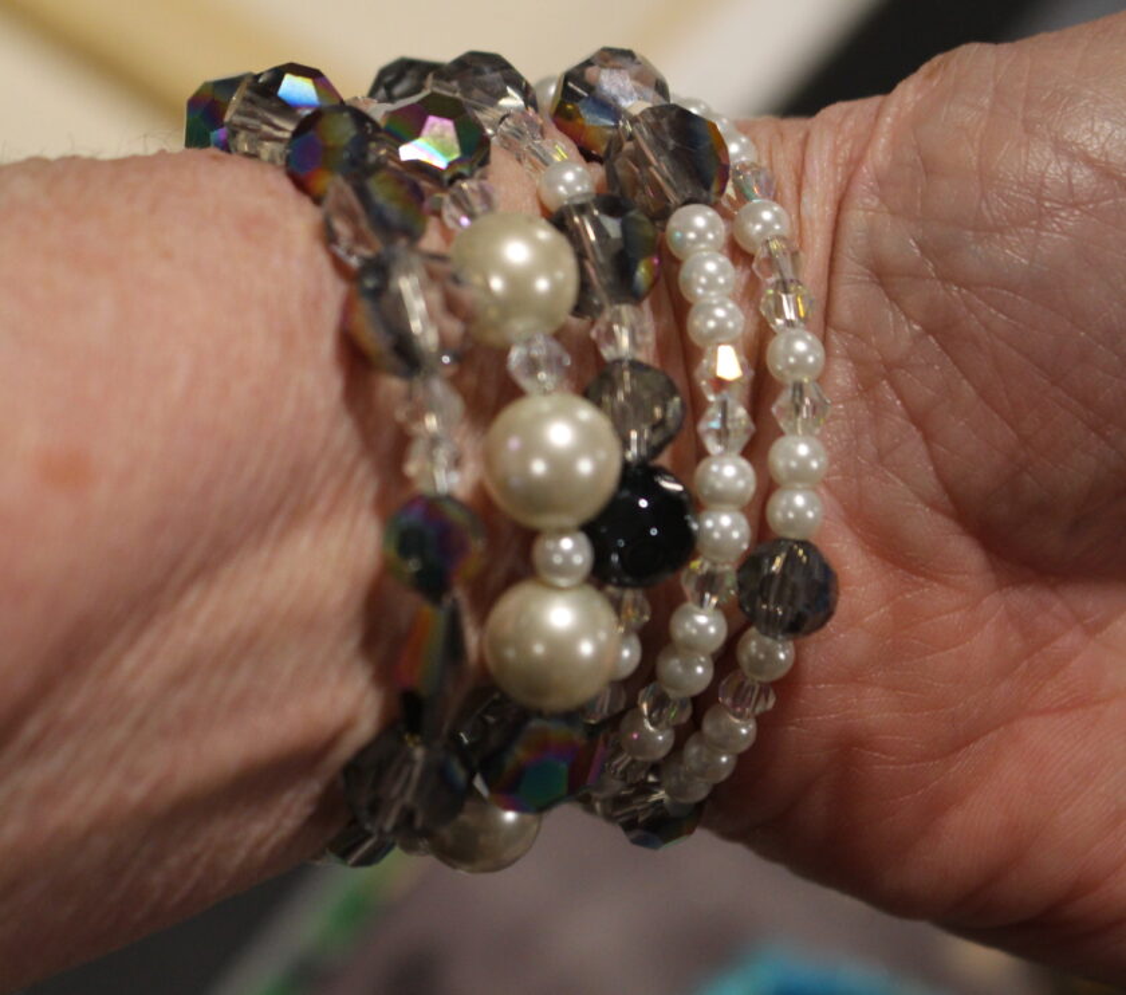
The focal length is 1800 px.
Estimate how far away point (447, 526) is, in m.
0.140
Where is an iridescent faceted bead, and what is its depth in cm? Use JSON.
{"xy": [544, 763], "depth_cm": 15.1}
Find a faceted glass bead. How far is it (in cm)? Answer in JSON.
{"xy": [610, 251], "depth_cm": 15.5}
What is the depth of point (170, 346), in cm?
13.9
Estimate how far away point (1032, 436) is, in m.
0.176
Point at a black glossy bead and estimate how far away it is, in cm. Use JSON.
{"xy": [642, 529], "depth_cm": 15.0}
